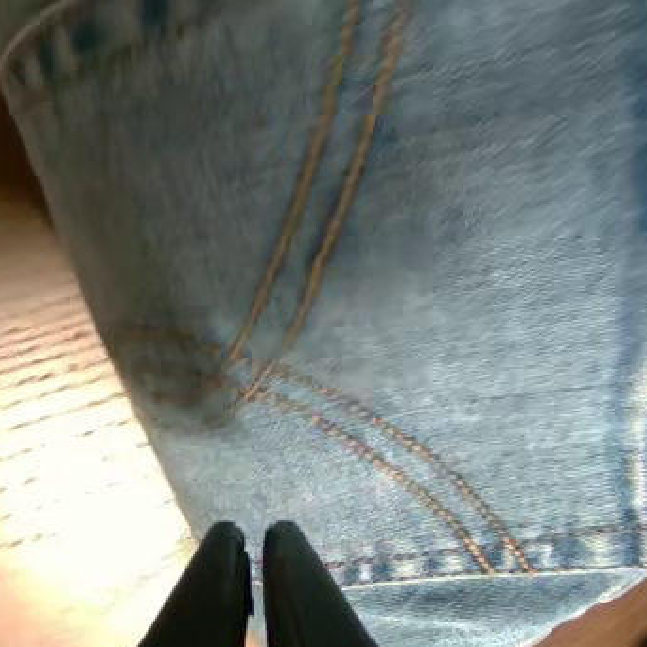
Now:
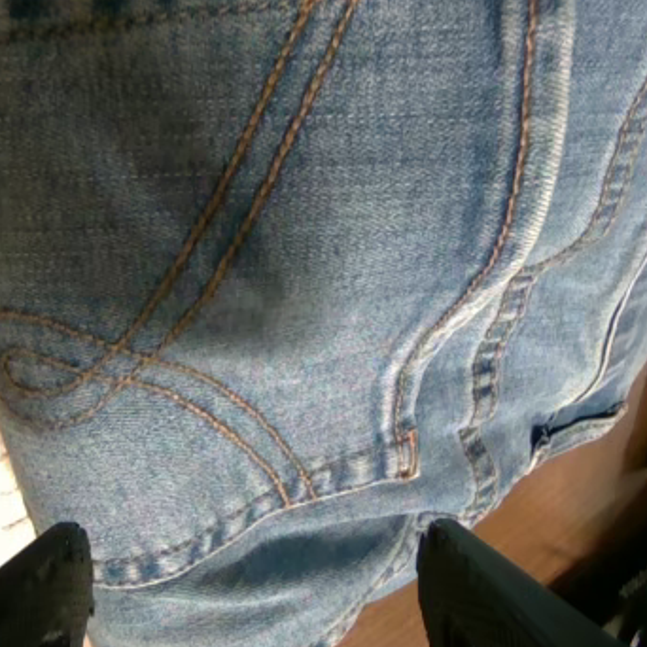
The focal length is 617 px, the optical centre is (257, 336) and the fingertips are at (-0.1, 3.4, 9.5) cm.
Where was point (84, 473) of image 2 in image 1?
[224, 477]
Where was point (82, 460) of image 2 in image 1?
[221, 464]
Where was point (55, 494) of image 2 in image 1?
[203, 495]
